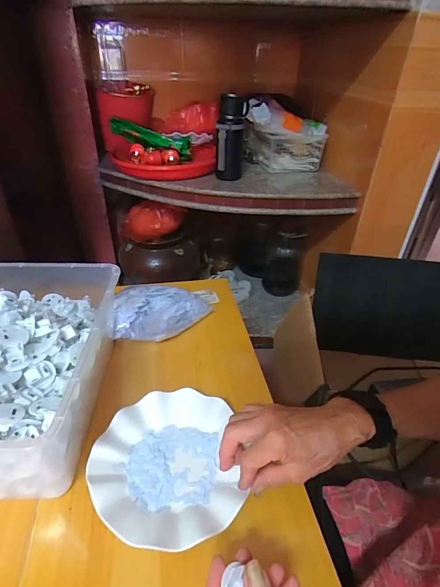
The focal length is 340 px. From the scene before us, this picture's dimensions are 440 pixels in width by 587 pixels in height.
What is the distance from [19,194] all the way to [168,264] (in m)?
0.544

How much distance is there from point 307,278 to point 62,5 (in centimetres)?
115.2

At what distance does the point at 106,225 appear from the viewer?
1338mm

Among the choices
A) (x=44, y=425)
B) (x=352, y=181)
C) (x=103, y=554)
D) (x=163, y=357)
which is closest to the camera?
(x=44, y=425)

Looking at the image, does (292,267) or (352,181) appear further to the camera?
(292,267)

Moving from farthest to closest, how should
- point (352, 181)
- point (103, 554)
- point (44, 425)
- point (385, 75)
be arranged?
point (352, 181) > point (385, 75) > point (103, 554) > point (44, 425)

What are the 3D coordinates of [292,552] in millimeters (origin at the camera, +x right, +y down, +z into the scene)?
(73, 262, 349)

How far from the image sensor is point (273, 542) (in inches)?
13.95

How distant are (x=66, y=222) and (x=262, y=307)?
818mm

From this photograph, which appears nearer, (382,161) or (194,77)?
(382,161)

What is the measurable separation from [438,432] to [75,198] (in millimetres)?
1239

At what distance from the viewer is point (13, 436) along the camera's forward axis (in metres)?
0.327

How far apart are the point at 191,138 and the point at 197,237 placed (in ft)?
1.492

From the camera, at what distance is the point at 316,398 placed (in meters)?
0.578

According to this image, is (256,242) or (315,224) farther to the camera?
(256,242)

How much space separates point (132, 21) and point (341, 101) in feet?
2.478

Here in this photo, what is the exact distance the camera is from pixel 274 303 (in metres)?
1.438

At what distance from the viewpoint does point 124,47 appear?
1270 mm

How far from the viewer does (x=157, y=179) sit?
102.2 centimetres

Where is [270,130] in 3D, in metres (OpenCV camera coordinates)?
(0.155, -0.499, 1.053)

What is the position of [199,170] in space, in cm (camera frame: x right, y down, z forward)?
(-6.0, -36.6, 102.8)

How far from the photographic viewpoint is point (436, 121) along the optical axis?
854 millimetres

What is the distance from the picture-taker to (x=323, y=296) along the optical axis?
2.518 feet
